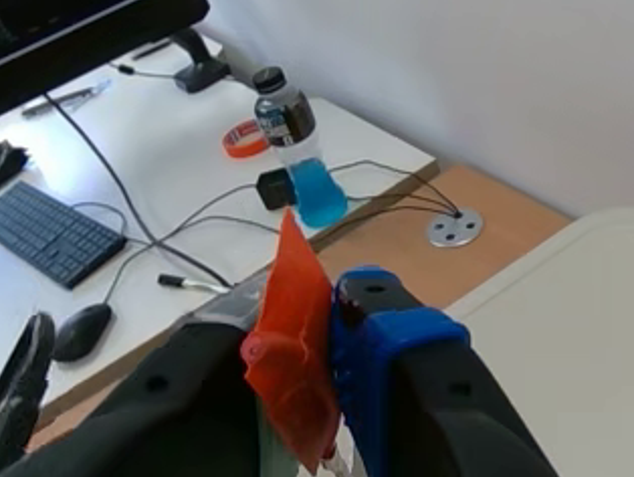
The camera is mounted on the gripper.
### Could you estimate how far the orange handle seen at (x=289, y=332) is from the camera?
~105 mm.

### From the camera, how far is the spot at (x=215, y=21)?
~1745 mm.

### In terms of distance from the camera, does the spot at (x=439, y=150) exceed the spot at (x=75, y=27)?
No.

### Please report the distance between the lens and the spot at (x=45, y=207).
~1393 mm.

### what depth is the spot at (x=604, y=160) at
~835 mm.

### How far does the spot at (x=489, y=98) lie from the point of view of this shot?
~969 mm.

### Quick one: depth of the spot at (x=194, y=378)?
~95 mm.

